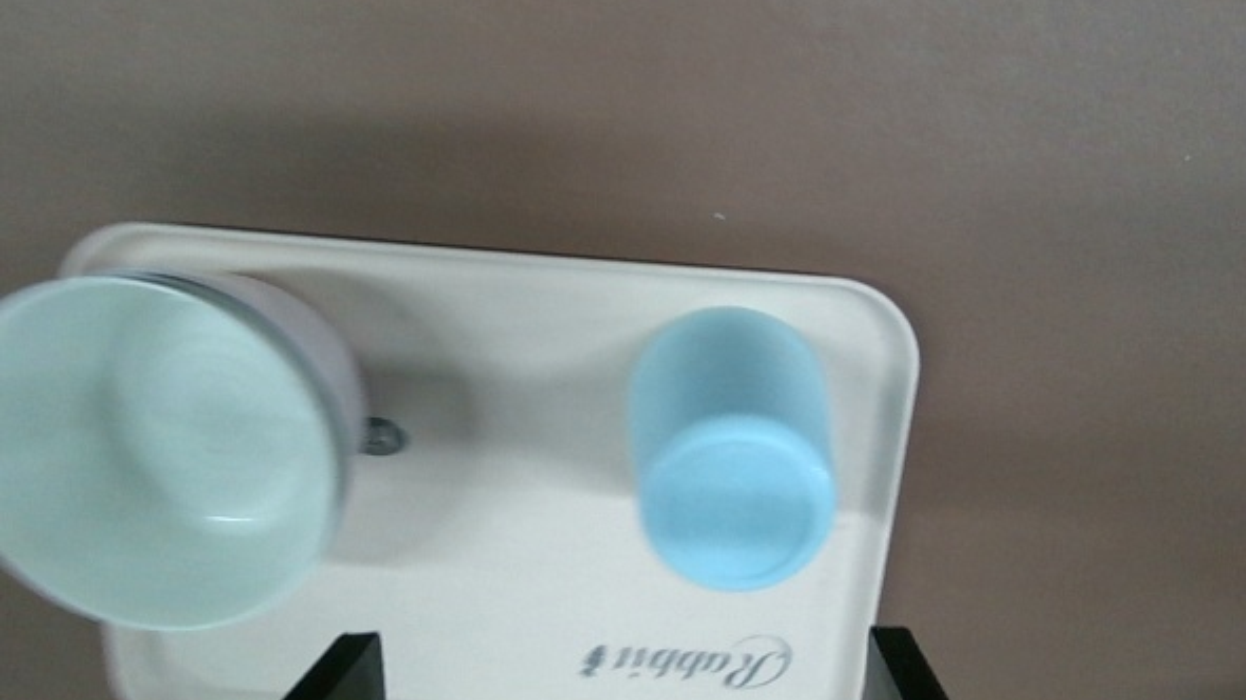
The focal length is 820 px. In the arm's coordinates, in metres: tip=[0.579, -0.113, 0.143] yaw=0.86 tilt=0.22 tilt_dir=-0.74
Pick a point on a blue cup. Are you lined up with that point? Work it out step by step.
Blue cup: pixel (728, 401)
Where the gripper would land: (645, 481)
Gap right in the image ≈ 0.024 m
Gap up in the image ≈ 0.018 m
Image right, in the arm's axes = (cos(yaw), sin(yaw)) = (cos(0.86), sin(0.86)) = (0.652, 0.758)
Image up, in the arm's axes = (-sin(yaw), cos(yaw)) = (-0.758, 0.652)
Move = gap right × image right + gap up × image up = 0.024 × (0.652, 0.758) + 0.018 × (-0.758, 0.652) = (0.002, 0.030) m
New position = tip + move = (0.579, -0.113) + (0.002, 0.030) = (0.581, -0.083) m
Distance to move = √(0.002² + 0.030²) = 0.030 m
Lined up (within 0.02 m)? 0.030 ≥ 0.02, so no
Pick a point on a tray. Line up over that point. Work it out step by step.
Tray: pixel (544, 644)
Where the gripper would land: (645, 481)
Gap right in the image ≈ -0.050 m
Gap up in the image ≈ -0.118 m
Image right, in the arm's axes = (cos(yaw), sin(yaw)) = (cos(0.86), sin(0.86)) = (0.652, 0.758)
Image up, in the arm's axes = (-sin(yaw), cos(yaw)) = (-0.758, 0.652)
Move = gap right × image right + gap up × image up = -0.050 × (0.652, 0.758) + (-0.118) × (-0.758, 0.652) = (0.057, -0.115) m
New position = tip + move = (0.579, -0.113) + (0.057, -0.115) = (0.636, -0.228) m
Distance to move = √(0.057² + (-0.115)²) = 0.128 m
Lined up before moving (within 0.02 m)? 0.128 ≥ 0.02, so no
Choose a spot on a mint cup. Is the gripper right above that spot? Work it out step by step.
Mint cup: pixel (184, 410)
Where the gripper would land: (645, 481)
Gap right in the image ≈ -0.171 m
Gap up in the image ≈ -0.004 m
Image right, in the arm's axes = (cos(yaw), sin(yaw)) = (cos(0.86), sin(0.86)) = (0.652, 0.758)
Image up, in the arm's axes = (-sin(yaw), cos(yaw)) = (-0.758, 0.652)
Move = gap right × image right + gap up × image up = -0.171 × (0.652, 0.758) + (-0.004) × (-0.758, 0.652) = (-0.108, -0.132) m
New position = tip + move = (0.579, -0.113) + (-0.108, -0.132) = (0.471, -0.245) m
Distance to move = √((-0.108)² + (-0.132)²) = 0.171 m
Lined up (within 0.02 m)? 0.171 ≥ 0.02, so no
